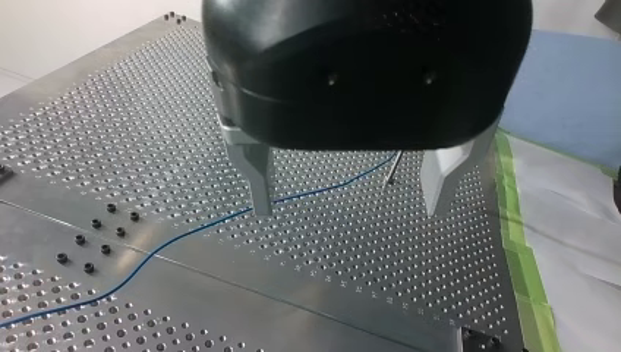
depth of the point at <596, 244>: 800 mm
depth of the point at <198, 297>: 477 mm
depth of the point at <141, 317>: 442 mm
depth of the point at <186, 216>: 566 mm
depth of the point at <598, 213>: 909 mm
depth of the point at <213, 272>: 509 mm
